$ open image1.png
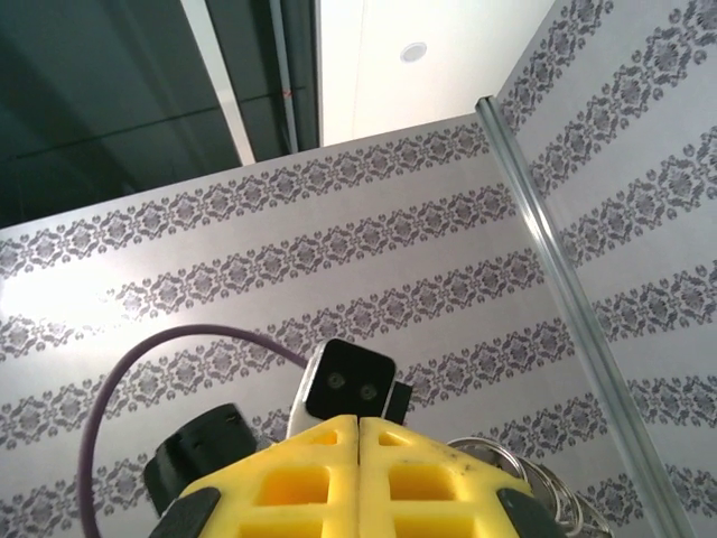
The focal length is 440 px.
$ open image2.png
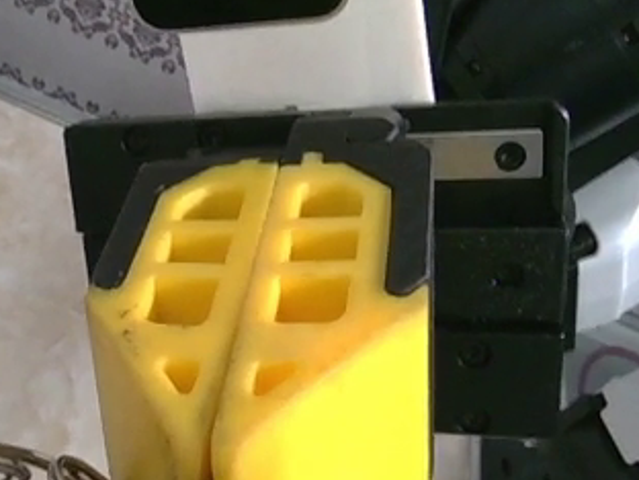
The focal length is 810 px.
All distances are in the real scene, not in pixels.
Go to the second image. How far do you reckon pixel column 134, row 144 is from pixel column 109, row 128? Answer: About 0.6 cm.
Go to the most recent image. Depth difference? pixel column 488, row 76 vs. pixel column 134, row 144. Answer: About 6.2 cm.
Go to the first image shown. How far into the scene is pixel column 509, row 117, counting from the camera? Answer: About 82.6 cm.
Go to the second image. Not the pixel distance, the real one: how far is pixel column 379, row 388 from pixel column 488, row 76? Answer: About 14.1 cm.
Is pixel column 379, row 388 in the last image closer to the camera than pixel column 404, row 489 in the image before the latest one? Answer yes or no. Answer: No.
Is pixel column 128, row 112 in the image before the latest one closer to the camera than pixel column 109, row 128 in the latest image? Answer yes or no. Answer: No.
